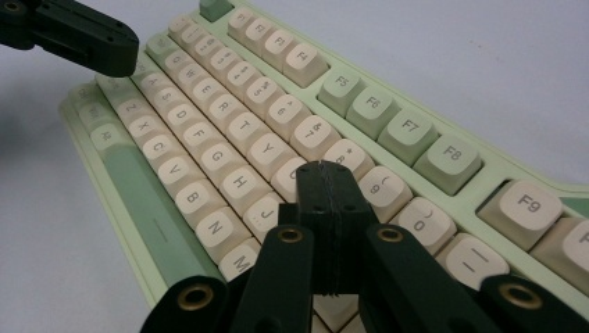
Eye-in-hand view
depth at pixel (402, 136):
12 cm
distance from camera to pixel (364, 144):
13 cm
pixel (85, 211) depth value:
17 cm
